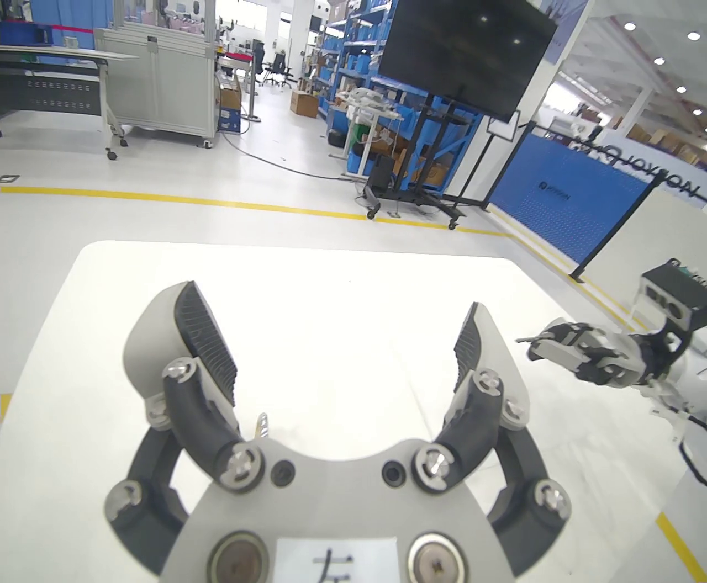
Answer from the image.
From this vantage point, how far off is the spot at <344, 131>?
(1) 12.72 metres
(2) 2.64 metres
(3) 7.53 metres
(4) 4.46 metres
4
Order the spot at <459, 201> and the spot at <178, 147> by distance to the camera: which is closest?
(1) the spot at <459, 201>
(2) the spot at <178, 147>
2
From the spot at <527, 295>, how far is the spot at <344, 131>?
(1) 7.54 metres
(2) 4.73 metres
2
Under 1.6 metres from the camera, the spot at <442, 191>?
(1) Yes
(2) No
2
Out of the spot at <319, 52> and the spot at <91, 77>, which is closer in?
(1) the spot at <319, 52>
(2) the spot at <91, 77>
2
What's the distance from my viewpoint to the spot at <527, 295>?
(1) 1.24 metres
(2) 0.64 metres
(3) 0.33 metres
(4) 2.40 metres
2
